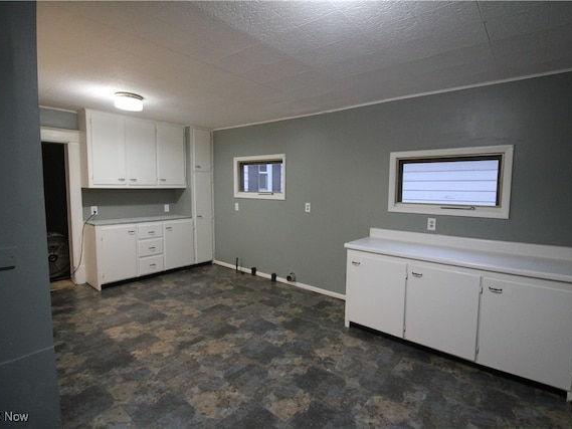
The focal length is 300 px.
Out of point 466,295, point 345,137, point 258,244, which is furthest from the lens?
point 258,244

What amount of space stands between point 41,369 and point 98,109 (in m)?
3.66

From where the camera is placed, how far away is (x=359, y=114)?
347 centimetres

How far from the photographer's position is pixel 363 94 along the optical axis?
10.1ft

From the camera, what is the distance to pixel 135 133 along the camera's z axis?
4445mm

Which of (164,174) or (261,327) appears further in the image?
(164,174)

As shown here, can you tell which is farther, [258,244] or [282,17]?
[258,244]

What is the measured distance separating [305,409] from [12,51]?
7.63 ft

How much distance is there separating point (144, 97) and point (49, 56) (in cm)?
107

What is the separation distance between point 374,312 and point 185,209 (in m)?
3.65

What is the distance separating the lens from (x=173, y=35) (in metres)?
1.89

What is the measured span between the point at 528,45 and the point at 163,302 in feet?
13.7

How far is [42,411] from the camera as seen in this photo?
1.27 meters

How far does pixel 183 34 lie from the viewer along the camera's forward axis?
1.88 metres

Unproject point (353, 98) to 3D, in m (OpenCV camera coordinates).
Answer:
(0.73, -1.25, 3.23)

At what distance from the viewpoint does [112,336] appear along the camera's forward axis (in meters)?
2.89

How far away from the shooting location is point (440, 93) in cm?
287

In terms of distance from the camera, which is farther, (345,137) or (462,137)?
(345,137)

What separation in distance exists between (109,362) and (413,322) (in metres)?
2.56

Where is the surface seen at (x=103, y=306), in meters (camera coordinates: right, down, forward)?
(-2.13, 1.08, 3.57)

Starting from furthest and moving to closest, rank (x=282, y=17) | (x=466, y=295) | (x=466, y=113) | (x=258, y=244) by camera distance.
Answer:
(x=258, y=244) > (x=466, y=113) > (x=466, y=295) > (x=282, y=17)

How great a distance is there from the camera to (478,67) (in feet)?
7.54

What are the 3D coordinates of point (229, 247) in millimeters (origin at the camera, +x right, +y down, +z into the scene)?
(-965, 573, 5206)
